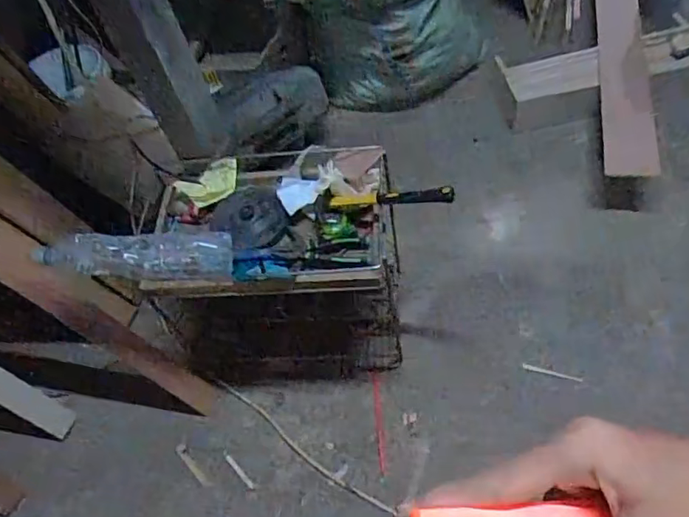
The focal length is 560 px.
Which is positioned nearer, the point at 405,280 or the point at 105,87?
the point at 405,280

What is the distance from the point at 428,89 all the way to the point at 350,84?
245 mm

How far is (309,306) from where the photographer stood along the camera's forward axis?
4.193 ft

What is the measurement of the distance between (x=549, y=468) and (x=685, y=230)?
4.617ft

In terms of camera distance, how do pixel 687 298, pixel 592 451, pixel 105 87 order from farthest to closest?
1. pixel 105 87
2. pixel 687 298
3. pixel 592 451

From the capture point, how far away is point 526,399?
1.191 meters

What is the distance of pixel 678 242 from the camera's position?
1.392m

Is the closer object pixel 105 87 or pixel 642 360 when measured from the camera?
pixel 642 360

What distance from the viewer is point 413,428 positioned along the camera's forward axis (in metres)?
1.184

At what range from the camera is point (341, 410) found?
1.223m

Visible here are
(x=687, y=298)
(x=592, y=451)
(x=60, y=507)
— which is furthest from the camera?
(x=687, y=298)

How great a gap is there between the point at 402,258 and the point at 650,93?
83.4cm

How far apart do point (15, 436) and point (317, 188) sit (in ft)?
2.912

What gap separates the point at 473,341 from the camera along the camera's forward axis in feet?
4.183

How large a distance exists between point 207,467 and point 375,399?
38.3 centimetres

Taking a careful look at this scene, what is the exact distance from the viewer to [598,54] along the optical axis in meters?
1.529

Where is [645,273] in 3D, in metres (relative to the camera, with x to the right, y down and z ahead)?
(0.731, 0.037, 1.353)

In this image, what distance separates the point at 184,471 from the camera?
1.169 meters

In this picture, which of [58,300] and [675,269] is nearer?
[58,300]

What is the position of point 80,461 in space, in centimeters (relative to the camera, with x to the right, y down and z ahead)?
(-57.8, 44.3, 121.6)

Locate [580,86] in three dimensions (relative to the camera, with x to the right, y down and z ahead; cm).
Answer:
(64.0, -46.6, 151.1)

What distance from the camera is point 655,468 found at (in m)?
0.227

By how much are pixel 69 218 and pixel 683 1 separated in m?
1.658
